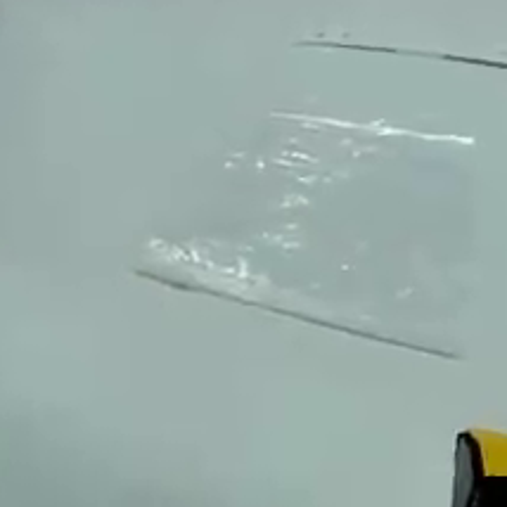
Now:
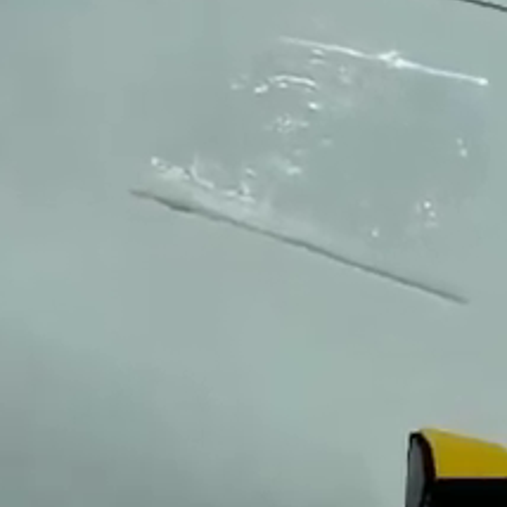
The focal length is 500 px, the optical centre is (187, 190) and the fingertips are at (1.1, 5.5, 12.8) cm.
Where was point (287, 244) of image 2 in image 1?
[286, 317]
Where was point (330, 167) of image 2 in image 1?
[327, 238]
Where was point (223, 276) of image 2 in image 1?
[224, 350]
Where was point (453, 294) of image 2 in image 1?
[452, 352]
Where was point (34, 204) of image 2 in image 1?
[37, 284]
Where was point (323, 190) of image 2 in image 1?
[321, 262]
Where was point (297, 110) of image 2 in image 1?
[290, 184]
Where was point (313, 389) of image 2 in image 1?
[317, 452]
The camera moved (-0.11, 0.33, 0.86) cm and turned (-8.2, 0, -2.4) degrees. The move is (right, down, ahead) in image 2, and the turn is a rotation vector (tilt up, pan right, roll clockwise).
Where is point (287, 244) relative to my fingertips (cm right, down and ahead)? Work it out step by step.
Match in image 1: (286, 317)
Lens distortion: small
Without the rotation = (286, 317) rotated by (8.2, 0, 2.4) degrees = (280, 247)
Parallax in x = 280 - 287 = -7 px, too small to triangulate
Depth by eye ≈ 22.7 cm
Right of the camera = (x - centre x) * depth / focal length = (287 - 187) * 22.7 / 500 = 4.5 cm
Down from the camera = (y - centre y) * depth / focal length = (244 - 190) * 22.7 / 500 = 2.5 cm
From the fingertips = (right, down, depth) - fingertips = (4.5, 2.5, 22.7) - (1.1, 5.5, 12.8) = (3.4, -3.0, 9.9) cm
Is that point where the fingertips would close? no
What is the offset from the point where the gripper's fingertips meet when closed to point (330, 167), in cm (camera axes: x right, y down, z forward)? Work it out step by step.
Match in image 1: (327, 238)
Lens distortion: small
Without the rotation = (327, 238) rotated by (8.2, 0, 2.4) degrees = (326, 172)
Parallax in y = 172 - 167 = 5 px, too small to triangulate
Depth by eye ≈ 26.6 cm
Right of the camera ≈ 7.9 cm
Down from the camera ≈ -1.3 cm
From the fingertips = (right, down, depth) - fingertips = (7.9, -1.3, 26.6) - (1.1, 5.5, 12.8) = (6.8, -6.8, 13.8) cm
Is that point where the fingertips would close? no
